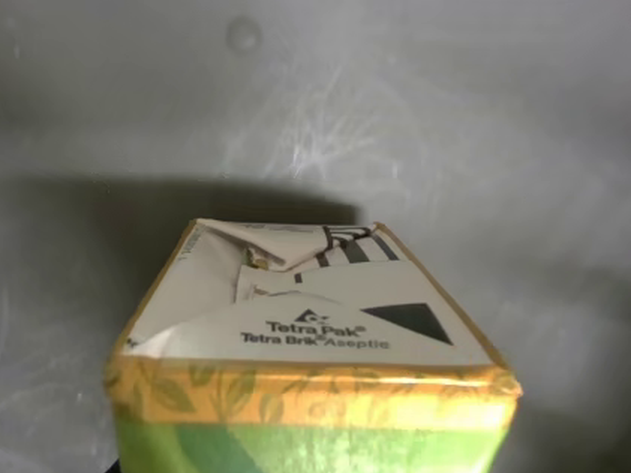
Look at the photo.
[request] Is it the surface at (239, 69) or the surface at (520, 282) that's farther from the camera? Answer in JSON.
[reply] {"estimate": "surface at (520, 282)"}
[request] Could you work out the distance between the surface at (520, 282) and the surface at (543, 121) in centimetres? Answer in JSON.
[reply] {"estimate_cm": 3.6}
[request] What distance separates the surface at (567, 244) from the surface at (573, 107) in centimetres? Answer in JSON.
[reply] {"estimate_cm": 3.0}
